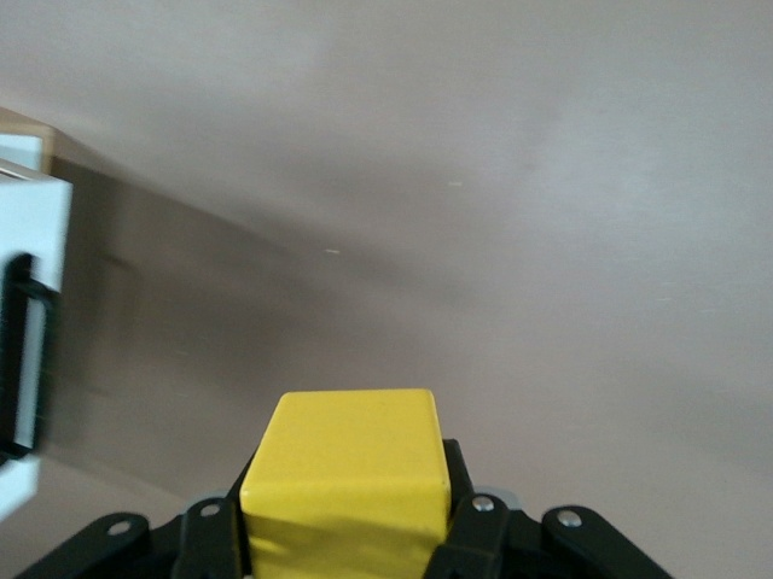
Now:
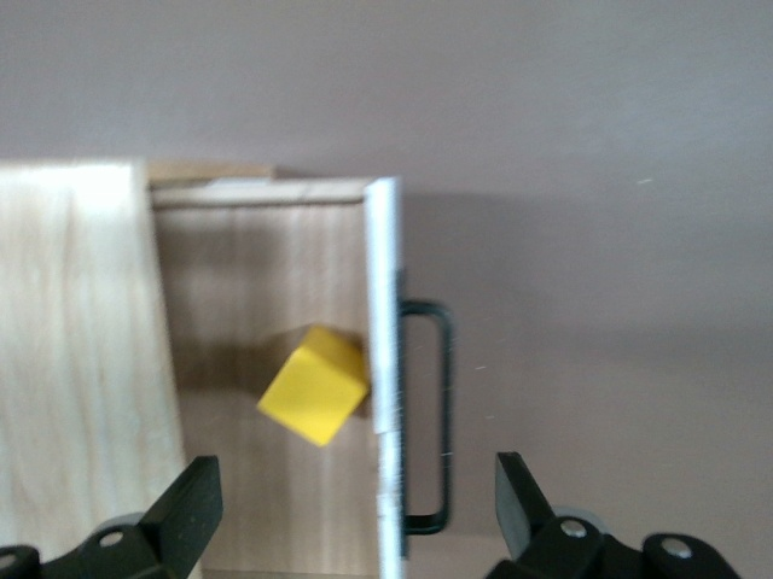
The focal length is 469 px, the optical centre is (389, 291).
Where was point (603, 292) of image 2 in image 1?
[293, 325]
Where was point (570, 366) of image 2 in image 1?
[258, 375]
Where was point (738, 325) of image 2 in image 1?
[389, 387]
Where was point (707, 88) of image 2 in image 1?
[399, 190]
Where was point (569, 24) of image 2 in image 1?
[306, 100]
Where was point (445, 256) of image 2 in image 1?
[179, 253]
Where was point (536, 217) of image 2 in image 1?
[253, 247]
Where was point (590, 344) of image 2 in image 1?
[276, 363]
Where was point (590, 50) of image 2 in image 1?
[318, 126]
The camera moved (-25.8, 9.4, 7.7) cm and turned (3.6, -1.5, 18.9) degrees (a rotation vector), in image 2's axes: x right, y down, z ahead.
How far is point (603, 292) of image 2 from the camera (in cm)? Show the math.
In image 1: (293, 325)
Lens distortion: small
Corrected for the turn = (293, 325) rotated by (-3.6, 1.5, -18.9) degrees = (326, 382)
Shift in x = 326 - 603 = -277 px
Pixels from centre = 326 - 389 = -63 px
Depth = (focal length * move right - pixels from centre * move ahead) / shift = (469 * (-25.8) - (-63) * 7.7) / (-277) = (-12100.2 - (-485.1)) / (-277) = -11615.1 / (-277) = 41.9 cm
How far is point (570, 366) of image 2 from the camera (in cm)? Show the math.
In image 1: (258, 375)
Lens distortion: small
Corrected for the turn = (258, 375) rotated by (-3.6, 1.5, -18.9) degrees = (308, 441)
Shift in x = 308 - 570 = -262 px
Pixels from centre = 308 - 389 = -81 px
Depth = (focal length * move right - pixels from centre * move ahead) / shift = (469 * (-25.8) - (-81) * 7.7) / (-262) = (-12100.2 - (-623.7)) / (-262) = -11476.5 / (-262) = 43.8 cm
